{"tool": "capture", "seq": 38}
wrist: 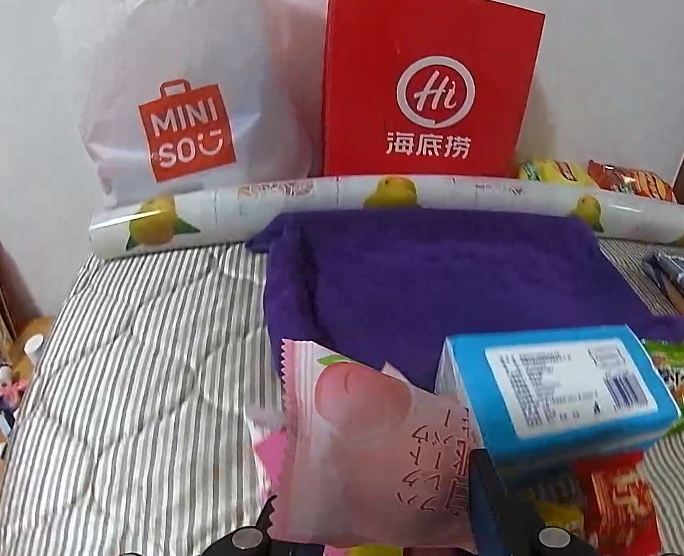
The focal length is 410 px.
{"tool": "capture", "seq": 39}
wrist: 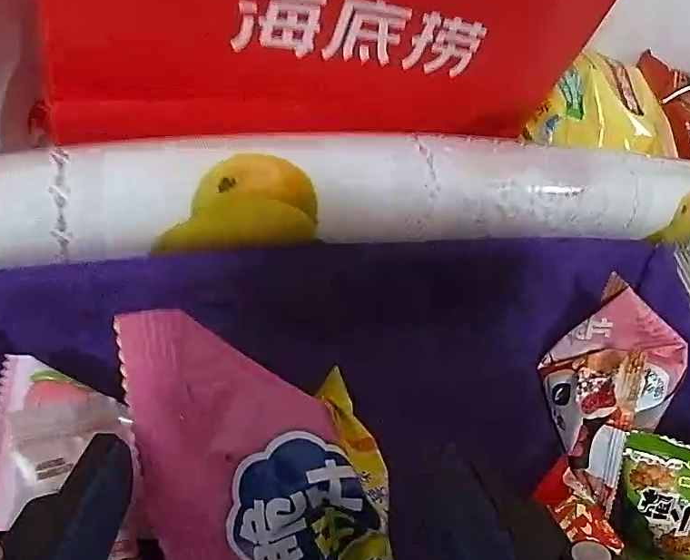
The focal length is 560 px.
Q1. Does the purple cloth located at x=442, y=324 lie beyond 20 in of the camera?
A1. Nope.

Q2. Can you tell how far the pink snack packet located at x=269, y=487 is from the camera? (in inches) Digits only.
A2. 4.3

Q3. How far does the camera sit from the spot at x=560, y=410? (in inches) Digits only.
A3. 8.5

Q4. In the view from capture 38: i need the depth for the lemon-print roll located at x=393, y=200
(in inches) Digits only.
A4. 16.4

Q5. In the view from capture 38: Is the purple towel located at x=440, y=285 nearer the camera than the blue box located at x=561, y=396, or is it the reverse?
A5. blue box

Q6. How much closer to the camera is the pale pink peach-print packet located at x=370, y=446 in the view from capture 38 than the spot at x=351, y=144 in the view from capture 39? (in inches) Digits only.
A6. 3.6

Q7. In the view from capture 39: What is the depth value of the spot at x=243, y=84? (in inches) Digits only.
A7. 7.6

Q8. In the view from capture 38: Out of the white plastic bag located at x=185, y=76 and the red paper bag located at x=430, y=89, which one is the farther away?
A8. red paper bag

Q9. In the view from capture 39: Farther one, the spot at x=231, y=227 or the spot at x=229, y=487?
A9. spot at x=231, y=227

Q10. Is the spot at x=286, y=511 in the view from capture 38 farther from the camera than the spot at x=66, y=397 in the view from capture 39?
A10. Nope.

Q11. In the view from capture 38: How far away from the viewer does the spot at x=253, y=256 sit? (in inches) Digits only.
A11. 16.4

